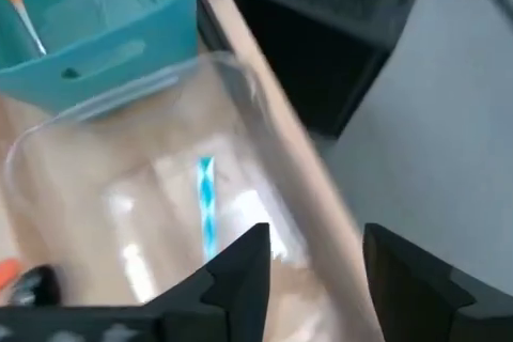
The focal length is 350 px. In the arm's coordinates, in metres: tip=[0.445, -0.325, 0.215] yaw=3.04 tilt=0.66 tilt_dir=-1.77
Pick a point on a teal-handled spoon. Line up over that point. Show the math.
Teal-handled spoon: pixel (207, 204)
Going straight down, the gripper lands at: (280, 268)
Error right in the image ≈ -0.065 m
Error up in the image ≈ 0.054 m
Image right, in the arm's axes = (cos(yaw), sin(yaw)) = (cos(3.04), sin(3.04)) = (-0.995, 0.101)
Image up, in the arm's axes = (-sin(yaw), cos(yaw)) = (-0.101, -0.995)
Move = error right * image right + error up * image up = -0.065 * (-0.995, 0.101) + 0.054 * (-0.101, -0.995) = (0.059, -0.060) m
Target = tip + move = (0.445, -0.325) + (0.059, -0.060) = (0.504, -0.385) m
Length of the move = sqrt(0.059^2 + (-0.060)^2) = 0.084 m
Lined up before moving (within 0.02 m)? 0.084 >= 0.02, so no
